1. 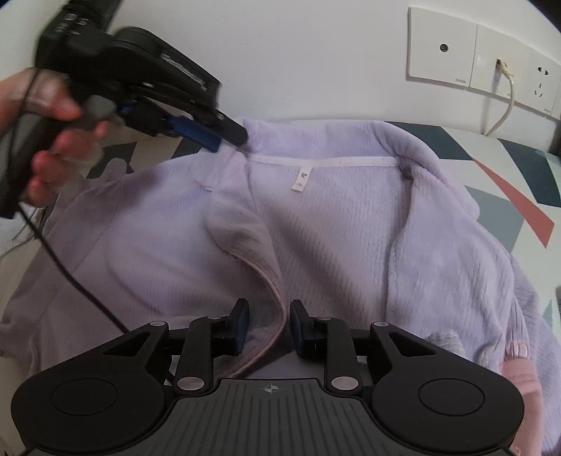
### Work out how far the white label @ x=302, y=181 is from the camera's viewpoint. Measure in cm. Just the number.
24.0

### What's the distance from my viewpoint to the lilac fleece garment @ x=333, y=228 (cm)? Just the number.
21.0

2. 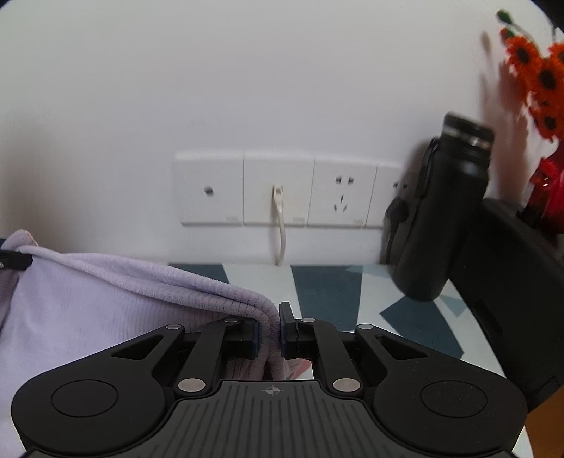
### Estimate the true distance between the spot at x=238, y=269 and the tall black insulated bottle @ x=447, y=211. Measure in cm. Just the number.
29.2

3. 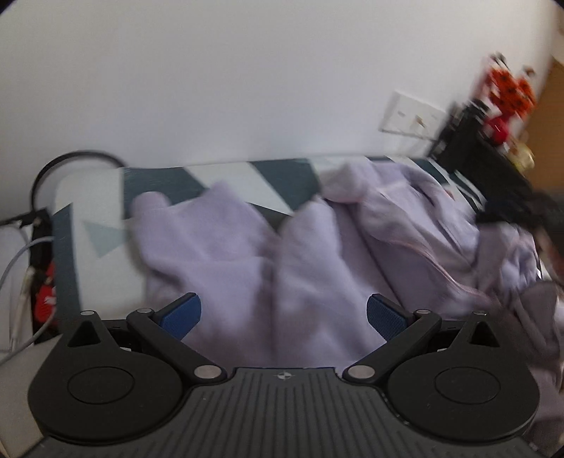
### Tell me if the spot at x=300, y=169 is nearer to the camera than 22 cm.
No.

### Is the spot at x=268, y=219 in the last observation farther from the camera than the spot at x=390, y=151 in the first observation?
Yes.

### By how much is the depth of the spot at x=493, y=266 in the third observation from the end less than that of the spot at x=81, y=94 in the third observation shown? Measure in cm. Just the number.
4.5

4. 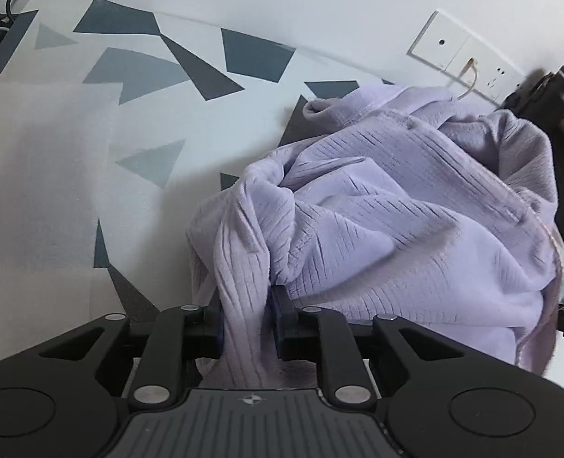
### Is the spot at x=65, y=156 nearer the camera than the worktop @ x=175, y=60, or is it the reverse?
spot at x=65, y=156

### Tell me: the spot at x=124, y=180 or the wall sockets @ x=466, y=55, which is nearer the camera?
spot at x=124, y=180

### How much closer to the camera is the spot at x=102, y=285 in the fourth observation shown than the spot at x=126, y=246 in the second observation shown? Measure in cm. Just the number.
18.6

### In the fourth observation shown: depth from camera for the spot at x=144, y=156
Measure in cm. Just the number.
25.0

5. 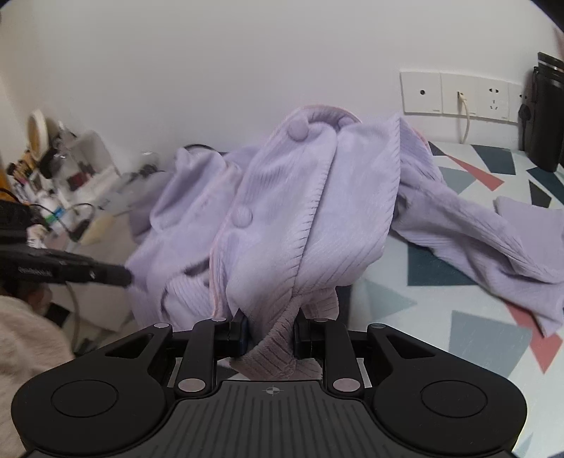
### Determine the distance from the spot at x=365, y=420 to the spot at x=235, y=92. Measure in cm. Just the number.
63.7

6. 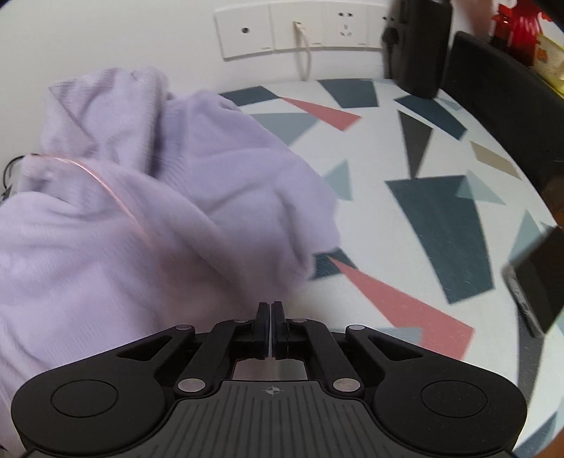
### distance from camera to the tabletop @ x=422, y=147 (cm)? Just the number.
28.0

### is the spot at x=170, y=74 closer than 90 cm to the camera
Yes.

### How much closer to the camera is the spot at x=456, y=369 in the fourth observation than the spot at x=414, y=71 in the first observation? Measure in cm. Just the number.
15.7

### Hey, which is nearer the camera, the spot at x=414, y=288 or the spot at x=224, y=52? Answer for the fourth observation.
spot at x=414, y=288

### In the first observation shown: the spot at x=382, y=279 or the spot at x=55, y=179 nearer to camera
spot at x=55, y=179

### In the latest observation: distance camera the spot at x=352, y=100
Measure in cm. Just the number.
35.2

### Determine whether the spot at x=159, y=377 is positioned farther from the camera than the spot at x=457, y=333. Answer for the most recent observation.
No.

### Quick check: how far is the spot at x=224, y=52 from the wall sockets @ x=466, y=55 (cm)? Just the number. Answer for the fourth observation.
43.1

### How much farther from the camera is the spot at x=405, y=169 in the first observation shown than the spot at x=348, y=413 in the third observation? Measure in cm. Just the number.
16.7

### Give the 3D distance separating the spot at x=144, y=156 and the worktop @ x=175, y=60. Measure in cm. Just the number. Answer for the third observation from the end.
15.1

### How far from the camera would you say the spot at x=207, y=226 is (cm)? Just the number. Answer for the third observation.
24.6

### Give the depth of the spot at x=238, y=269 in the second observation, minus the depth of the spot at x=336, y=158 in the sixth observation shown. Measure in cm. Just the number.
9.9

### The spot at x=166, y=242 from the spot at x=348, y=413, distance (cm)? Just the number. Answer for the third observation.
20.0

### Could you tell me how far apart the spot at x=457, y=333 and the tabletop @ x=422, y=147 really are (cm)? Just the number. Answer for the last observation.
23.4

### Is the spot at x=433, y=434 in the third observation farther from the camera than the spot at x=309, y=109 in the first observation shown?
No.

